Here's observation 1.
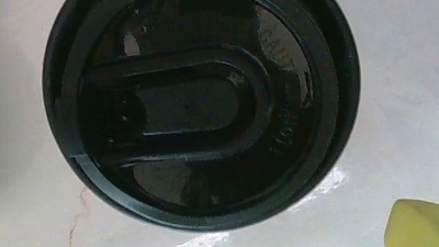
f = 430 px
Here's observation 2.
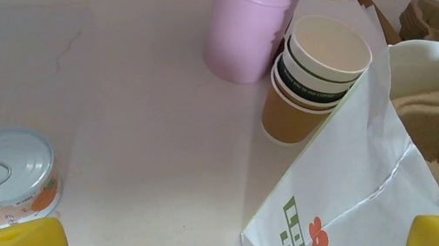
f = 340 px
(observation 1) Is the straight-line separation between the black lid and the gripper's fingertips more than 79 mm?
No
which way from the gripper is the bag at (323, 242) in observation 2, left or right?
Right
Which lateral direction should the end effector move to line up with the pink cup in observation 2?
Right
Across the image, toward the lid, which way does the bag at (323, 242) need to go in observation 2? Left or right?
Left
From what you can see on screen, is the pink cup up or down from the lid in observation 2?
Up
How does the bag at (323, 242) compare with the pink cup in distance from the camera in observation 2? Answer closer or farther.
Closer
